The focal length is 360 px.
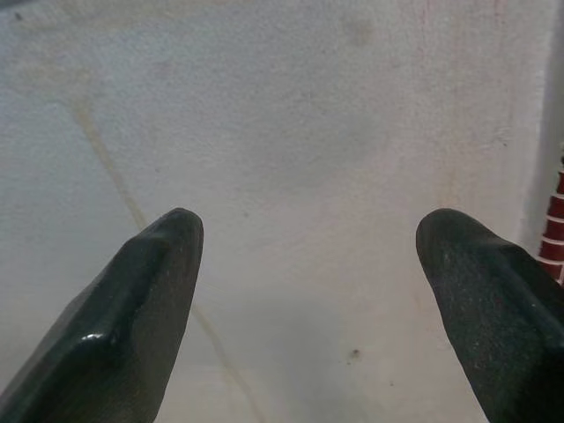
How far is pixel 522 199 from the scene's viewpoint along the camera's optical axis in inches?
11.08

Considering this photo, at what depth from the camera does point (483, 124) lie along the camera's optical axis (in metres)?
0.249

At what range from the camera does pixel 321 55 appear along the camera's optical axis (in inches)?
8.79

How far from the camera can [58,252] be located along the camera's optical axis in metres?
0.301

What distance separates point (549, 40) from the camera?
221 millimetres

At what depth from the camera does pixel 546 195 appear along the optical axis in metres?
0.280

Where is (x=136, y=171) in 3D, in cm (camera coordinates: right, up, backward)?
(-10.6, 2.6, -26.2)

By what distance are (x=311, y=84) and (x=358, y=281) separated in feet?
0.597

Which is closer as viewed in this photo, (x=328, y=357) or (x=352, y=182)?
(x=352, y=182)

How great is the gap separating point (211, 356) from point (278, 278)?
5.10 inches

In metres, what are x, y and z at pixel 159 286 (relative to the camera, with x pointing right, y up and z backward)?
(-0.023, -0.015, -0.067)

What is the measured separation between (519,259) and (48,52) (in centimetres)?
26.1

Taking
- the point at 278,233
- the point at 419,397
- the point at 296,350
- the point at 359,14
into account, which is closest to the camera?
the point at 359,14

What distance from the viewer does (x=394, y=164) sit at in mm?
264

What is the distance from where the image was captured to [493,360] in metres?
0.068

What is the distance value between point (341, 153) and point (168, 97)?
0.124 metres

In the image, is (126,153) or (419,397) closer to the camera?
(126,153)

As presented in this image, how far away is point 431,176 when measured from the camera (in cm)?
27.0

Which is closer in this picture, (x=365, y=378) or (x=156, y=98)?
(x=156, y=98)

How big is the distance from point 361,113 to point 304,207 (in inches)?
3.28

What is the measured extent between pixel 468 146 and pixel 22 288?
0.390 metres

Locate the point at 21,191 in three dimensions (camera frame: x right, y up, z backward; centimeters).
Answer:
(-19.5, 1.1, -26.9)

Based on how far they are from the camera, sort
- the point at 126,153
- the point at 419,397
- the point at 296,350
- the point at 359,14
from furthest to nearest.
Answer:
the point at 419,397 > the point at 296,350 > the point at 126,153 > the point at 359,14
